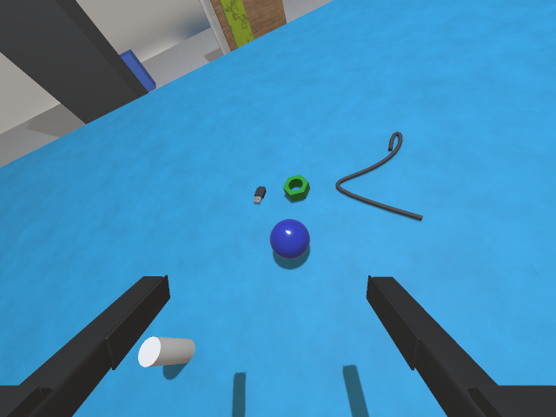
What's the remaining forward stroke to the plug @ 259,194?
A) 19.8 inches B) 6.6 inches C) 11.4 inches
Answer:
C) 11.4 inches
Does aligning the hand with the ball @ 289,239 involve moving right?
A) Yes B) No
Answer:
A) Yes
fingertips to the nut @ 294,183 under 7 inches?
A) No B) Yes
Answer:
A) No
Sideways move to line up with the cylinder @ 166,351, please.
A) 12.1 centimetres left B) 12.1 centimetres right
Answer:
A) 12.1 centimetres left
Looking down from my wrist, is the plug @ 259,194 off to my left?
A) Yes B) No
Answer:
A) Yes
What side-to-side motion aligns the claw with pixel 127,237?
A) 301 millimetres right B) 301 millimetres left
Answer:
B) 301 millimetres left
